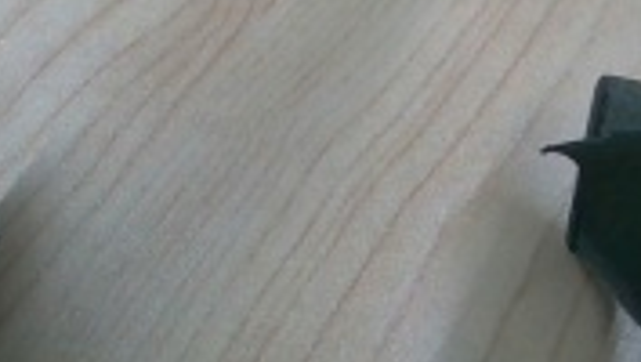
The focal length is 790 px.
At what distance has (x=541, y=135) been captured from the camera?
0.114 m

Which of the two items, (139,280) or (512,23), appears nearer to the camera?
(139,280)

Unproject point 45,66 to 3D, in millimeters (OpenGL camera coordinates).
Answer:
(-40, 16, -108)

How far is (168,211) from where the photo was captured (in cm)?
10.3

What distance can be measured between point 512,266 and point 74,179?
0.193ft

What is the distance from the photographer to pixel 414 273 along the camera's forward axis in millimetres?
104

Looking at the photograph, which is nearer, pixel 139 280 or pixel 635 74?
pixel 139 280

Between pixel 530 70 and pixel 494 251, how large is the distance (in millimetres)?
29

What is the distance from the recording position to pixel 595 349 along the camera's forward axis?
10.3 cm

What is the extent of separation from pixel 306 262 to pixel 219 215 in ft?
0.042

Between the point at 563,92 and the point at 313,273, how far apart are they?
45 mm

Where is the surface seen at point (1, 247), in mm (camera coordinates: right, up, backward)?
(-41, -9, -99)

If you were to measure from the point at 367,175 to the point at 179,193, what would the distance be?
0.026 m

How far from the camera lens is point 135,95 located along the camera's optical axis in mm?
109

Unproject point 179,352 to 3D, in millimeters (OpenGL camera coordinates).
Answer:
(-18, -21, -97)

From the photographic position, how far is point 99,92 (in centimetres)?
10.8

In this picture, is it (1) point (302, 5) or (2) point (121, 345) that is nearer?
(2) point (121, 345)

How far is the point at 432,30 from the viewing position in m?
0.118

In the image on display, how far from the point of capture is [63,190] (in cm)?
10.2

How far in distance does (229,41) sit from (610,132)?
2.08 inches

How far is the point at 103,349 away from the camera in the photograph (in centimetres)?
9.5
